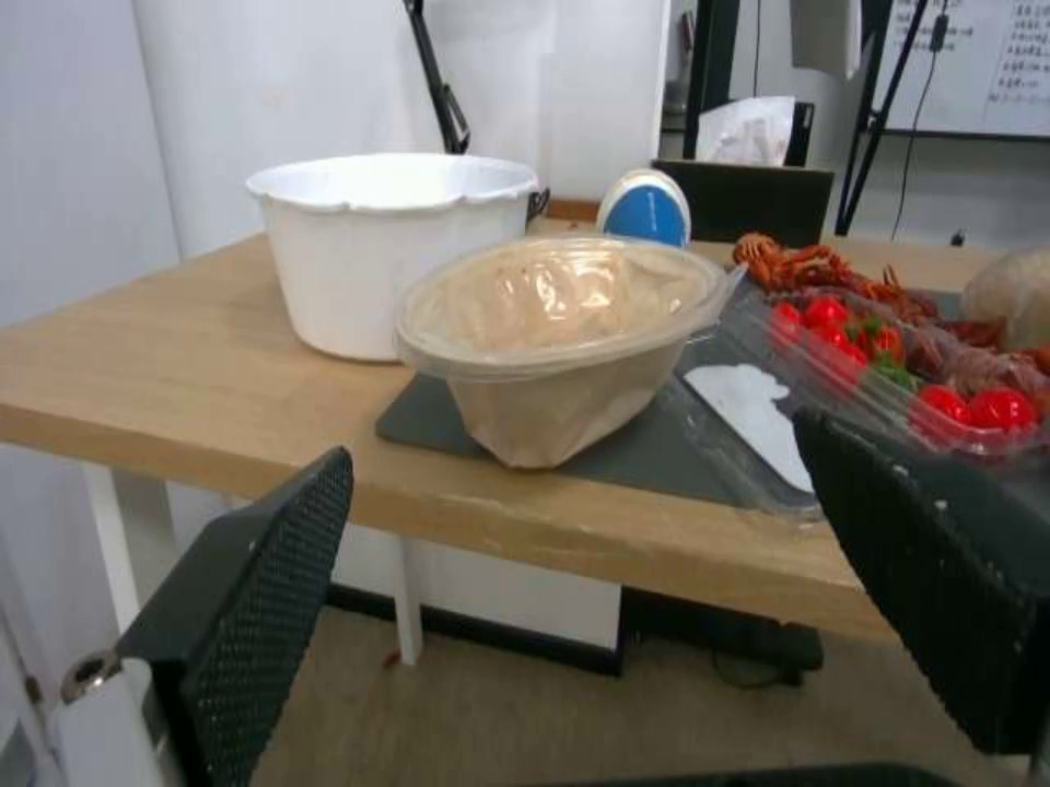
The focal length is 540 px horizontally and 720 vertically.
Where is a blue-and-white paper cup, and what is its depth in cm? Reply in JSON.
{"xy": [643, 206], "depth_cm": 46.5}
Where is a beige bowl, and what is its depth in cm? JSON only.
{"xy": [487, 315], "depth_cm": 32.0}
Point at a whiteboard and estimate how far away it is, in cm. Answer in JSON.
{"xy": [990, 89], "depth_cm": 210.7}
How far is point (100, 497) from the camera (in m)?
0.43
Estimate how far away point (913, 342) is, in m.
0.38
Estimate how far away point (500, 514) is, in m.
0.26
